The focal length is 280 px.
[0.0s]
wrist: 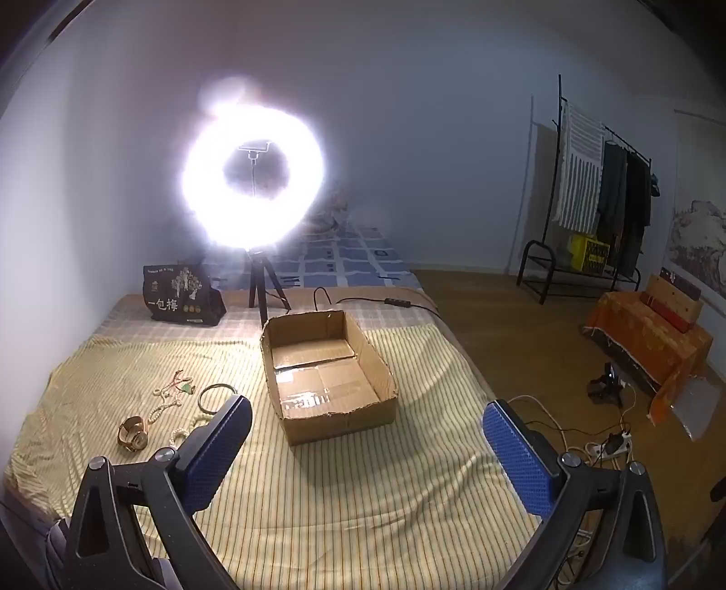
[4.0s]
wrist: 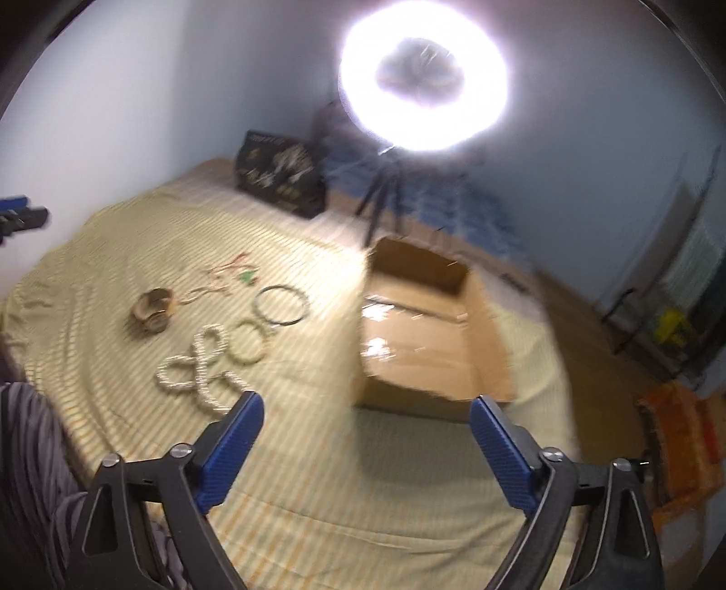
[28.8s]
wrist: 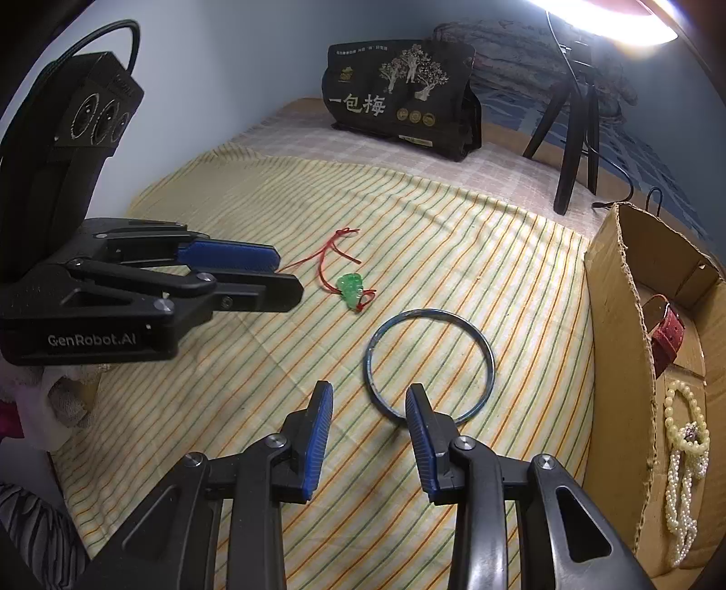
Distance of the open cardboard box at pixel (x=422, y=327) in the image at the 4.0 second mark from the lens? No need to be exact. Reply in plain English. Depth: 15 in.
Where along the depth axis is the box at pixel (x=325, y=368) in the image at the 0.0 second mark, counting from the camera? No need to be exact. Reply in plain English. I'd estimate 20 in.
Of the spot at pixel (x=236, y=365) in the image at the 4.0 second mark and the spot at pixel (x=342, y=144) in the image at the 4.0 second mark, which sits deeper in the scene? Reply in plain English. The spot at pixel (x=342, y=144) in the image at the 4.0 second mark is the more distant one.
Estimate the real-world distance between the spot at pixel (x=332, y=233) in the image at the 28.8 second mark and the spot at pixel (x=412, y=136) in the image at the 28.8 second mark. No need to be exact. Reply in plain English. My estimate is 7 in.
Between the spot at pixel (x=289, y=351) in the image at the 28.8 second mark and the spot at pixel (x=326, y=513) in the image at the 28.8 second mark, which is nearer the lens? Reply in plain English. The spot at pixel (x=326, y=513) in the image at the 28.8 second mark is nearer the lens.
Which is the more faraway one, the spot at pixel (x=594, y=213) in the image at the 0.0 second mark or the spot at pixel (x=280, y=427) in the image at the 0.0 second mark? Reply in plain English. The more distant is the spot at pixel (x=594, y=213) in the image at the 0.0 second mark.
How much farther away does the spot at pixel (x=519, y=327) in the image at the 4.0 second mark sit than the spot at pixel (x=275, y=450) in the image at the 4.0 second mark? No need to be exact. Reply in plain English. The spot at pixel (x=519, y=327) in the image at the 4.0 second mark is 9 in farther back.
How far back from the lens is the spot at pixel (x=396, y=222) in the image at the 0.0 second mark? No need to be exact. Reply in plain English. 74 in from the camera.
